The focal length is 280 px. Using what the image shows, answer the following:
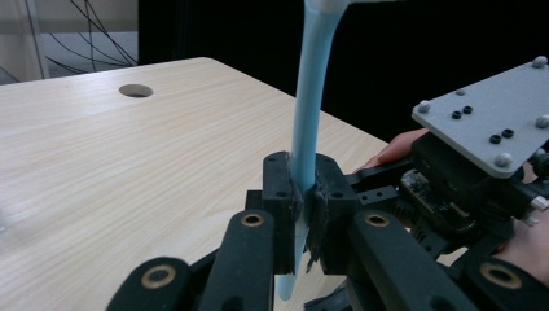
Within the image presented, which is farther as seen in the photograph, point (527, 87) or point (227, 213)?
point (227, 213)

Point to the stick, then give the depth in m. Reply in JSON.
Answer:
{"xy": [304, 149], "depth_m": 0.084}

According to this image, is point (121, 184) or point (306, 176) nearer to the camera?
point (306, 176)

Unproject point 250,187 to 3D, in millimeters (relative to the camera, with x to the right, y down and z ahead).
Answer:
(-26, 38, 327)

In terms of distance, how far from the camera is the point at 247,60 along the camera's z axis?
47.82 inches

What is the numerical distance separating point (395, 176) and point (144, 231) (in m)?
0.21

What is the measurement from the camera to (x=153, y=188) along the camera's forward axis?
288 mm

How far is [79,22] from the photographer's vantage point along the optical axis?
1442 mm

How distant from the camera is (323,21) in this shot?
6.6 centimetres

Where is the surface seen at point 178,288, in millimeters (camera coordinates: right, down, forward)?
(-18, 25, 52)

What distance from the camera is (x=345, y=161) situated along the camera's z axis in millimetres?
426

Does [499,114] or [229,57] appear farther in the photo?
[229,57]

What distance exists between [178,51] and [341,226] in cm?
151.6

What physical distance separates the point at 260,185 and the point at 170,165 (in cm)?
10.7

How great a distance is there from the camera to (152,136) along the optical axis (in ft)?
1.17

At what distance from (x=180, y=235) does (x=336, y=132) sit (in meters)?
0.33

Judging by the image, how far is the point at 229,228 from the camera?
0.07m

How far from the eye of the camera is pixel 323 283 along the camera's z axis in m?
0.25
